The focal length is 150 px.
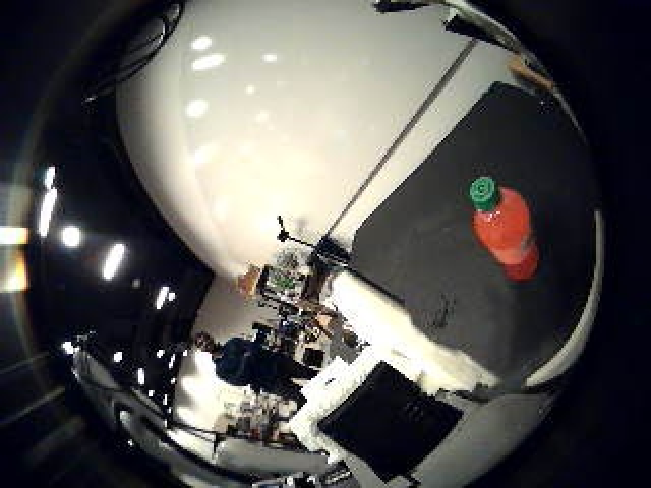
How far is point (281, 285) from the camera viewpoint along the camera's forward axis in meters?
1.511

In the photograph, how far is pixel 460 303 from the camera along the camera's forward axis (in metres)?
0.253

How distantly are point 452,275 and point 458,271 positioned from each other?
0.061 feet

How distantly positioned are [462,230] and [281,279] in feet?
4.943

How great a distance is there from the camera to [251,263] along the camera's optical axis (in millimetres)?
2542

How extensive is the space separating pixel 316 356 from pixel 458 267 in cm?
299.5

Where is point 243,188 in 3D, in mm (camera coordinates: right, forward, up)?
(-625, 1100, 405)

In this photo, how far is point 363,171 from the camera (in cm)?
76.6

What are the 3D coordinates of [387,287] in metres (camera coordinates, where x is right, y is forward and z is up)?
(0.230, 0.535, -0.172)

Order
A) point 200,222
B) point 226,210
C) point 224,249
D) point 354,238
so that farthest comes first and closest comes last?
point 224,249 → point 200,222 → point 226,210 → point 354,238

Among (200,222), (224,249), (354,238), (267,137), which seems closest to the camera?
(267,137)

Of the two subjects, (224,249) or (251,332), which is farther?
(251,332)

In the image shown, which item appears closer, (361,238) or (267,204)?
(361,238)

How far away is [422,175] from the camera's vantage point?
0.580 m

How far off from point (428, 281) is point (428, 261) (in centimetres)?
6.2

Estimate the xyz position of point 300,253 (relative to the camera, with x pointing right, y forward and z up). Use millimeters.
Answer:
(-264, 1714, -140)

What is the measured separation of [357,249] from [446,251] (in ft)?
2.053

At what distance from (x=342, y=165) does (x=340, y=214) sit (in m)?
0.381

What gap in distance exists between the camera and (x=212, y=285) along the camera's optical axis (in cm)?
485.4

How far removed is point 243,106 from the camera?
58.5 cm

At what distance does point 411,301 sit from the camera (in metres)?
0.398

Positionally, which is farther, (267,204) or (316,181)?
(267,204)

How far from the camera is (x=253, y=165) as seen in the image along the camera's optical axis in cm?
90.5
